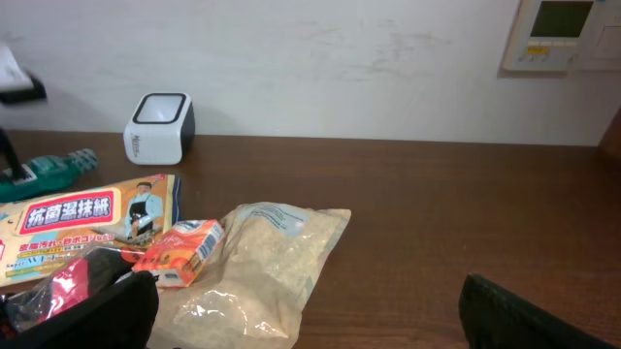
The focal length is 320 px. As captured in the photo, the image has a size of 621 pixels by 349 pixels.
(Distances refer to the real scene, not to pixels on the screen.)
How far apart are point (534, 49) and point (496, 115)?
0.124m

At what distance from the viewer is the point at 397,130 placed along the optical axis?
62.2cm

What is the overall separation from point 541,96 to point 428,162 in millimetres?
260

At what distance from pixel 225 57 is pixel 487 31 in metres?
0.452

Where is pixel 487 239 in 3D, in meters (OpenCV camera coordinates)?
(0.213, 0.079, 0.371)

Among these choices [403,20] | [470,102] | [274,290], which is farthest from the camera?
[470,102]

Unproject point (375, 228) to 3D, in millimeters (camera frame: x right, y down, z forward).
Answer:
(82, 67, 386)

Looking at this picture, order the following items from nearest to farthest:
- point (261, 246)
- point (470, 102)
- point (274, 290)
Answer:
point (274, 290), point (261, 246), point (470, 102)

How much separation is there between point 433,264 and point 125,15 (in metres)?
0.606

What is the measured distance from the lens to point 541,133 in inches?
24.31

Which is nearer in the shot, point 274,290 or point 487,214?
point 274,290

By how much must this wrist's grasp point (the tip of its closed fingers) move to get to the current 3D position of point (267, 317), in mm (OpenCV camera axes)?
(-30, 74, 143)

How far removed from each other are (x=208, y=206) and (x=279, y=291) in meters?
0.183

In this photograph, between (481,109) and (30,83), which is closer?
(30,83)

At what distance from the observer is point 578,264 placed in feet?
1.114

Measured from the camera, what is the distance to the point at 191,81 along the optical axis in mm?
584

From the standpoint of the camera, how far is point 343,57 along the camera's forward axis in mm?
556

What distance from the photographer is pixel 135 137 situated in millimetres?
487

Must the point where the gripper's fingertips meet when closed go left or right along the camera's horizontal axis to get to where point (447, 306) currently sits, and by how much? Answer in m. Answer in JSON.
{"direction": "right", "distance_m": 0.129}

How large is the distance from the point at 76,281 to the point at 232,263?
0.448 feet

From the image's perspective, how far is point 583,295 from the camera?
303 mm

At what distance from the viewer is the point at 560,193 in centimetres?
46.9

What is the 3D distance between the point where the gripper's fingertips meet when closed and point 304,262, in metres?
0.227

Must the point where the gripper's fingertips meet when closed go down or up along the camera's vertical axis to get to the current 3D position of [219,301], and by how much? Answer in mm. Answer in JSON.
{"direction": "down", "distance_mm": 66}

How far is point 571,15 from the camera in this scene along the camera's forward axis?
0.505m

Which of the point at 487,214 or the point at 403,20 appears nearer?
the point at 487,214

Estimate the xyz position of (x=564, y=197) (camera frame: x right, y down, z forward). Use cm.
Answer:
(37.6, 3.5, 45.8)
